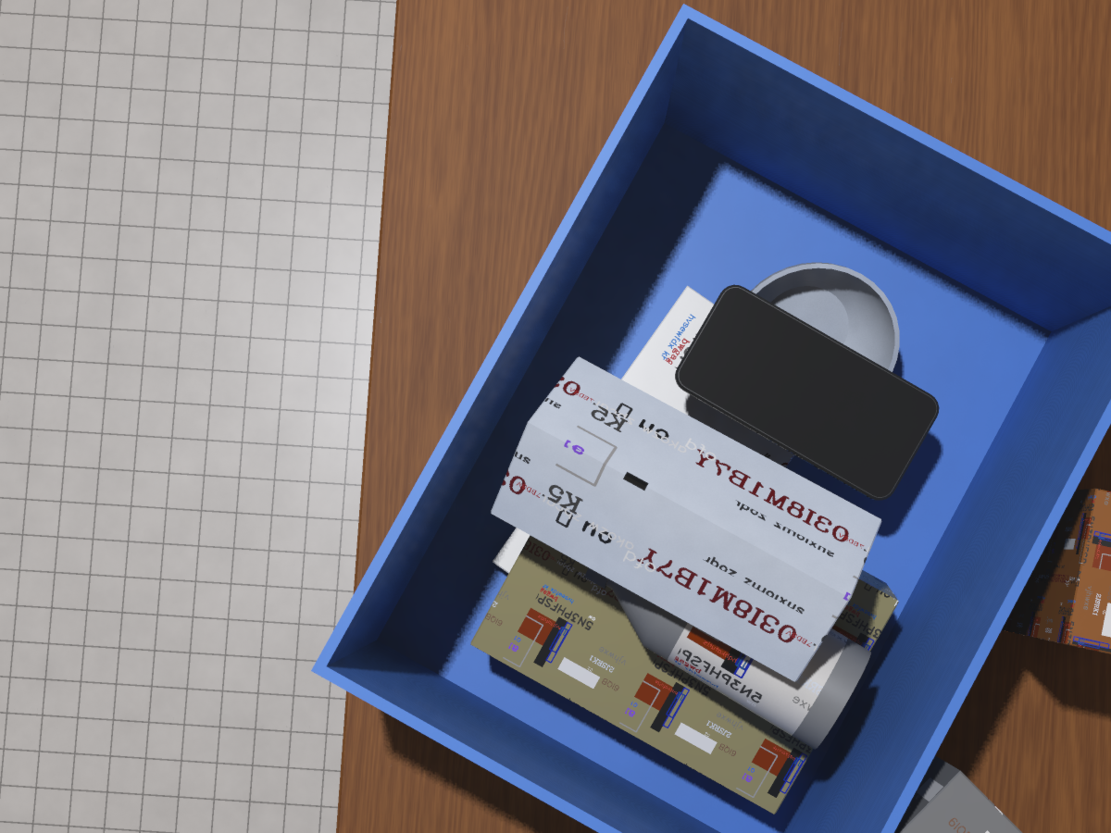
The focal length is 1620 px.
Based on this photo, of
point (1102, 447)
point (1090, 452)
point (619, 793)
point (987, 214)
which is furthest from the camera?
point (1102, 447)

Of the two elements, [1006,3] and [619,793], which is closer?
[619,793]

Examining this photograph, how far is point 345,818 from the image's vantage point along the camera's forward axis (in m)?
1.042

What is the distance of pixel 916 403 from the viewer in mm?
966

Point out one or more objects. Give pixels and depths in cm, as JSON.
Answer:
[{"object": "phone", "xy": [806, 392], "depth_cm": 96.7}]

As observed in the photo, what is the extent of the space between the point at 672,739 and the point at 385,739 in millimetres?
197

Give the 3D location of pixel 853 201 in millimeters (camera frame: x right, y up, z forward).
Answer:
(187, 135, 1013)

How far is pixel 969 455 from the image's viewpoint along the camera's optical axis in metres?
1.052

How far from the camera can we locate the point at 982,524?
960 mm

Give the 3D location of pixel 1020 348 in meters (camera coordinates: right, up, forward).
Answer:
(0.304, 0.045, 1.057)

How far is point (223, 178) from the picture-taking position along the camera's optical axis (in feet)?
6.165

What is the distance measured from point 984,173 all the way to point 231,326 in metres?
1.182

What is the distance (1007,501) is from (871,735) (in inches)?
6.23

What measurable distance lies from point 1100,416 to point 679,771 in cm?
36.5

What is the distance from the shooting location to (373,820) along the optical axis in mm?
1041

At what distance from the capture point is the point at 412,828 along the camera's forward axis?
1041mm

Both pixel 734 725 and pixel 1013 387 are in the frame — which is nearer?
pixel 734 725

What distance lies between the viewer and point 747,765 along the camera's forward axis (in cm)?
96.4
